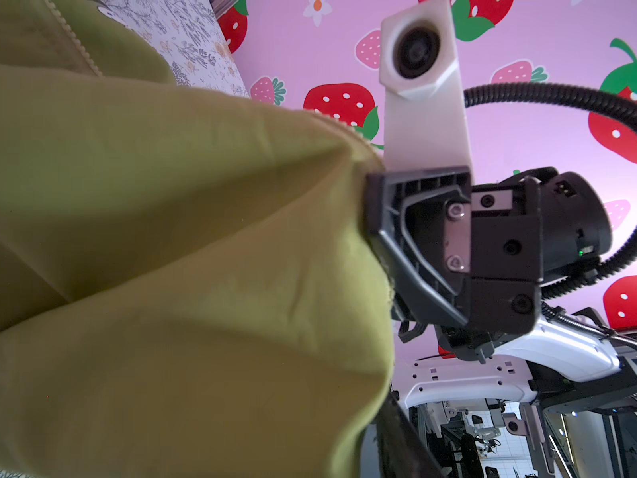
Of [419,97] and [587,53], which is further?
[587,53]

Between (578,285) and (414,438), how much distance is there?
18.5 cm

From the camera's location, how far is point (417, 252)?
8.1cm

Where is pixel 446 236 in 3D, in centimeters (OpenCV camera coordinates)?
(5.7, -0.1, 11.6)

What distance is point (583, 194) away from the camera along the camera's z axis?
0.529 feet

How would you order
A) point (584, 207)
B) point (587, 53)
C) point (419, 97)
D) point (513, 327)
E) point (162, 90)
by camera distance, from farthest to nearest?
point (587, 53), point (584, 207), point (419, 97), point (513, 327), point (162, 90)

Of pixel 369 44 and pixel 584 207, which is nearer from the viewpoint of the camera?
pixel 584 207

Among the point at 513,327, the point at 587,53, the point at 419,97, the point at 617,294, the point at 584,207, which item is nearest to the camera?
the point at 513,327

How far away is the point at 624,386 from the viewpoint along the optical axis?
0.916 ft

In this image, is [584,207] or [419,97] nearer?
[419,97]

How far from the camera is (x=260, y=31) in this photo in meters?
0.65

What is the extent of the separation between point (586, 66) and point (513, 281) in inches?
24.86

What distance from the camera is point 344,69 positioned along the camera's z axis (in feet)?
2.01

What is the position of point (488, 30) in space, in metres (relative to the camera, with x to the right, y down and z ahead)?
(0.325, -0.370, 0.514)

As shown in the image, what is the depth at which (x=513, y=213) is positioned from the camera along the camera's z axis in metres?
0.12

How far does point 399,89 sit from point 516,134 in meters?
0.56

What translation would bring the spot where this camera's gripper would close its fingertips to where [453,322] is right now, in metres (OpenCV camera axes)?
(0.054, -0.022, 0.017)

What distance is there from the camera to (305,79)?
642 millimetres

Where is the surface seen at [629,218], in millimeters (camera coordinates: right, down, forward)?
(629, -38, 521)

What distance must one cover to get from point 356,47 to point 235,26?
300mm

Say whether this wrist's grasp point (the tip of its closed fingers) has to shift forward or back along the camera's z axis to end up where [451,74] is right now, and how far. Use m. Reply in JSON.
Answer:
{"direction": "forward", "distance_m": 0.039}

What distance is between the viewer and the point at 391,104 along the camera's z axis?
0.473 feet

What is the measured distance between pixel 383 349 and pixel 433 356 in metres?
0.41

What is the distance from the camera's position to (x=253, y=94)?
0.69 metres

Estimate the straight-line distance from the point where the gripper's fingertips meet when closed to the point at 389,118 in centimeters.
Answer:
13.4

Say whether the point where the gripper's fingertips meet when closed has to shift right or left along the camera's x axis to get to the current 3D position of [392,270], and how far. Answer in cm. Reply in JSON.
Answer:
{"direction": "right", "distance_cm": 1.9}

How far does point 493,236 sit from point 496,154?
56.0cm
